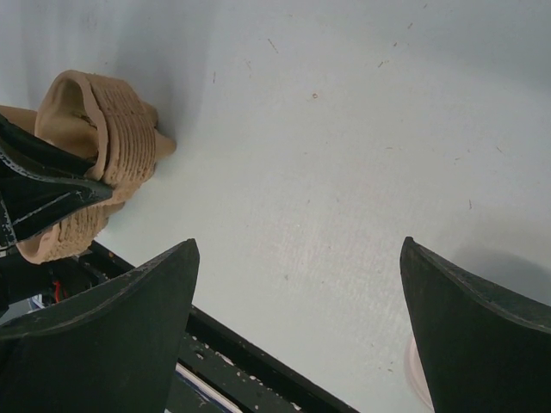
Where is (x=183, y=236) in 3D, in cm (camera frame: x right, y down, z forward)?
(-9.7, 3.2, 40.4)

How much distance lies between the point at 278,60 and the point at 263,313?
0.766 ft

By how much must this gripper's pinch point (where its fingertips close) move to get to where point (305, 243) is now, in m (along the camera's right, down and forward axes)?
(0.017, 0.016, 0.177)

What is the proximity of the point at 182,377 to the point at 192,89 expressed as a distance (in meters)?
0.322

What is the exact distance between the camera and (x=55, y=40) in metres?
0.459

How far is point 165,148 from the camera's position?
0.361 meters

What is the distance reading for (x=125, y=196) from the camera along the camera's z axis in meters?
0.359

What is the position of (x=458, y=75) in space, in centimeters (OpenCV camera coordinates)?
(12.4, -8.9, 24.3)

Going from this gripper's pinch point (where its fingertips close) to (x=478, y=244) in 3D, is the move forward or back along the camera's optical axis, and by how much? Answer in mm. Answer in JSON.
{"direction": "forward", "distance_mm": 103}

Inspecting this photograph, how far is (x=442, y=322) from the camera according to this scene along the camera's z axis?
102 mm

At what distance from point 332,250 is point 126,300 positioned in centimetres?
23.9

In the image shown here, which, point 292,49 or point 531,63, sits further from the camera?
point 292,49

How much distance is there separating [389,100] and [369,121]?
2.1cm

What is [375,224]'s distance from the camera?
0.951 feet

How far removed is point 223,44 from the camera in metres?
0.337

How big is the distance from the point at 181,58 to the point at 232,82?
0.066 meters

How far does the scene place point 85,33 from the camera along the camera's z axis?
1.412 ft

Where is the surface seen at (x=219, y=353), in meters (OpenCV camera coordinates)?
(-0.059, 0.159, 0.405)

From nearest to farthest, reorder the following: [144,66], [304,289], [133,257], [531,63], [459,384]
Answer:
[459,384]
[531,63]
[304,289]
[144,66]
[133,257]

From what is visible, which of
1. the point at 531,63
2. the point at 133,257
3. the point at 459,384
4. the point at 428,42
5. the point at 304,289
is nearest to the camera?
the point at 459,384

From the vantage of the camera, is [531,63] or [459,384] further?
[531,63]

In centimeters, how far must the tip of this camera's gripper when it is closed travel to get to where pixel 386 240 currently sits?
15.9

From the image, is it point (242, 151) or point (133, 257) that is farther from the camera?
point (133, 257)

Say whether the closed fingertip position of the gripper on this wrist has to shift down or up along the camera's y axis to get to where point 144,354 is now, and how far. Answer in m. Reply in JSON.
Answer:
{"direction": "down", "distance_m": 0.022}

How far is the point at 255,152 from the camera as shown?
13.32 inches

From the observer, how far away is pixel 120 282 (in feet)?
0.335

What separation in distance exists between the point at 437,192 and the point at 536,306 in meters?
0.196
